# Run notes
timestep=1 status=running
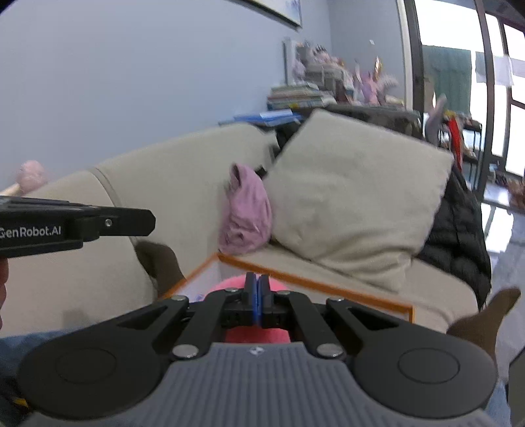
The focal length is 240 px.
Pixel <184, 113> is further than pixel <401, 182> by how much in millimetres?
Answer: About 319 mm
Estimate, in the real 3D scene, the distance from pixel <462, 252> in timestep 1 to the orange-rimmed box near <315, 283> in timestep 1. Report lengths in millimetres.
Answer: About 443 mm
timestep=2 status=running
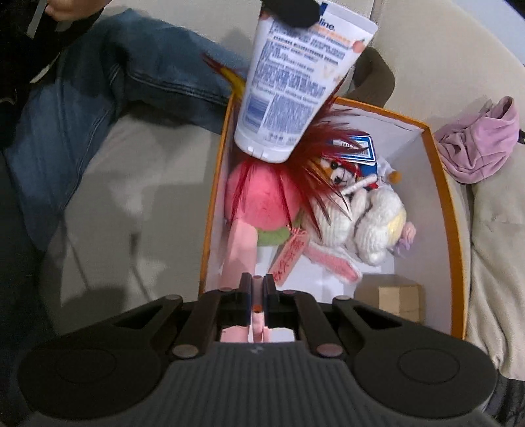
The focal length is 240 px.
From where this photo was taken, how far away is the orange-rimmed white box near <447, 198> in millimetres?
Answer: About 189 mm
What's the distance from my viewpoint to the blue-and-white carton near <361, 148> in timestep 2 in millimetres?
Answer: About 245 mm
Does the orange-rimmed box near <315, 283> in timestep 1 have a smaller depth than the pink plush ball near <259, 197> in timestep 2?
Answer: No
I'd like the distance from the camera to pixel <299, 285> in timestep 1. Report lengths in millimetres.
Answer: About 324 mm
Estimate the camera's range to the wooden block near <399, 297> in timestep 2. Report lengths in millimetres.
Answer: About 206 mm
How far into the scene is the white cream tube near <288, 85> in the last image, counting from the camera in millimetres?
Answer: About 125 mm
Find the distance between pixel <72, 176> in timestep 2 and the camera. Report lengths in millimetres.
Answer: About 278 mm
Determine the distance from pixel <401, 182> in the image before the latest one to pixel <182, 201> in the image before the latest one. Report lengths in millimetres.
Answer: About 502 mm
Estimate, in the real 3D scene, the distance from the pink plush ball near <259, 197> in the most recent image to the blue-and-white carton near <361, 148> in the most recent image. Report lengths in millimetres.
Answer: About 132 mm
